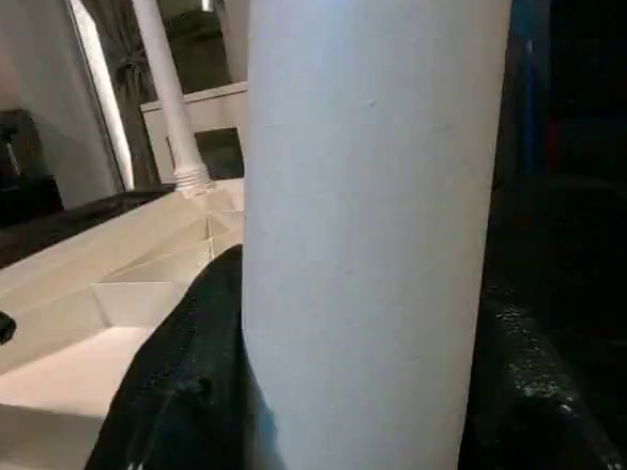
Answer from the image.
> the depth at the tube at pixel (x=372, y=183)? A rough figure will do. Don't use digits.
two inches
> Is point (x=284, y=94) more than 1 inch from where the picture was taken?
yes
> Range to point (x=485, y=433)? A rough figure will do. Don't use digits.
three inches
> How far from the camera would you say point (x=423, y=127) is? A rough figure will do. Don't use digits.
two inches
